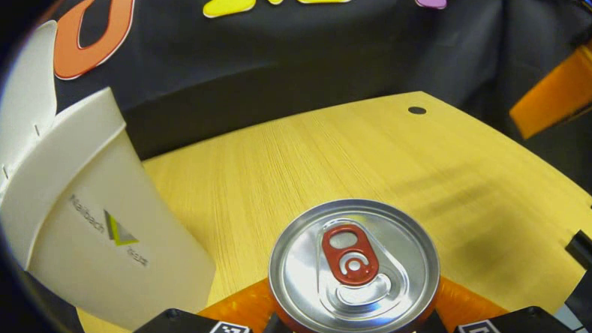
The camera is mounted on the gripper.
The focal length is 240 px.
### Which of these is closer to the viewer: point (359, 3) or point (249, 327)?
point (249, 327)

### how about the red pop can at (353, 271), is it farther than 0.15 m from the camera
no

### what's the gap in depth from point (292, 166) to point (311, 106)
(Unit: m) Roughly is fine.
approx. 0.15 m

